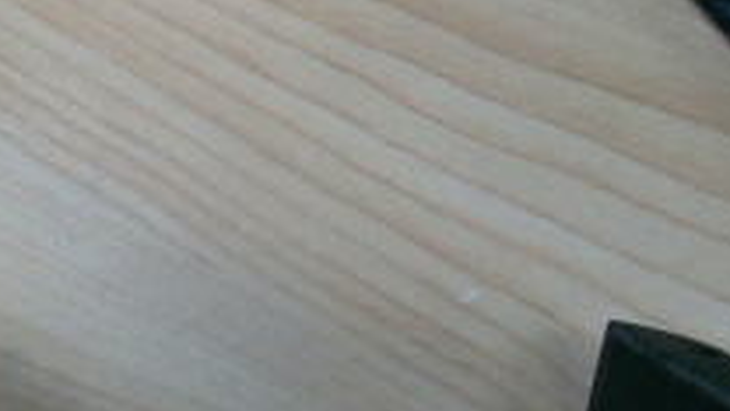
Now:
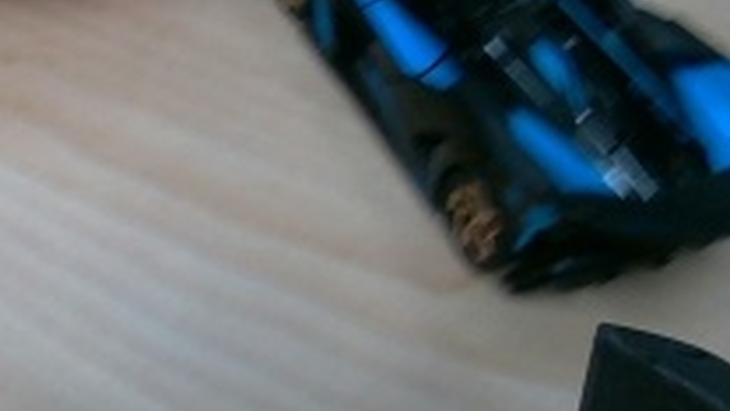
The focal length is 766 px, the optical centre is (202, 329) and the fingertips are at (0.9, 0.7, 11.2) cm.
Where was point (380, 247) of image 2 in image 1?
[684, 88]
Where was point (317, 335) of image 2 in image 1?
[622, 184]
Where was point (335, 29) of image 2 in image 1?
out of view
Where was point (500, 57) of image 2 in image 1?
out of view
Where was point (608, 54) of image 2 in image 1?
out of view
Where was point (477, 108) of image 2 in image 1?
out of view
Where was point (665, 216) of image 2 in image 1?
out of view
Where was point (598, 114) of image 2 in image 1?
out of view
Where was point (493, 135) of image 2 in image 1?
out of view
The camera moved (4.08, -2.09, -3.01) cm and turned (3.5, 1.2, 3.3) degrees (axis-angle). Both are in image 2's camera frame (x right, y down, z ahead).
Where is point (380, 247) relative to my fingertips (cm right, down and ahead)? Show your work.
Match in image 1: (684, 88)
Lens distortion: small
Corrected for the turn = (684, 88) rotated by (-3.5, -1.2, -3.3) degrees = (641, 115)
Disparity in x = 641 - 380 = 261 px
Pixels from centre = 641 - 202 = 439 px
Depth = (focal length · move right - pixels from centre · move ahead) / disparity = (766 · 4.08 - 439 · (-3.01)) / 261 = (3125.28 - (-1321.39)) / 261 = 4446.67 / 261 = 17.0 cm
Right of the camera = (x - centre x) · depth / focal length = (380 - 202) · 17.0 / 766 = 4.0 cm
Down from the camera = (y - centre y) · depth / focal length = (247 - 329) · 17.0 / 766 = -1.8 cm
Offset = (right, down, depth) - fingertips = (4.0, -1.8, 17.0) - (0.9, 0.7, 11.2) = (3.1, -2.5, 5.8) cm
Would the fingertips close on that exact spot? no
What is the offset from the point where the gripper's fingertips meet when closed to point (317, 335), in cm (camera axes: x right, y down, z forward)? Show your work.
Match in image 1: (622, 184)
Lens distortion: small
Corrected for the turn = (622, 184) rotated by (-3.5, -1.2, -3.3) degrees = (590, 210)
Disparity in x = 590 - 317 = 273 px
Pixels from centre = 590 - 202 = 388 px
Depth = (focal length · move right - pixels from centre · move ahead) / disparity = (766 · 4.08 - 388 · (-3.01)) / 273 = (3125.28 - (-1167.88)) / 273 = 4293.16 / 273 = 15.7 cm
Right of the camera = (x - centre x) · depth / focal length = (317 - 202) · 15.7 / 766 = 2.4 cm
Down from the camera = (y - centre y) · depth / focal length = (335 - 329) · 15.7 / 766 = 0.1 cm
Offset = (right, down, depth) - fingertips = (2.4, 0.1, 15.7) - (0.9, 0.7, 11.2) = (1.5, -0.6, 4.5) cm
Would the fingertips close on that exact spot? no
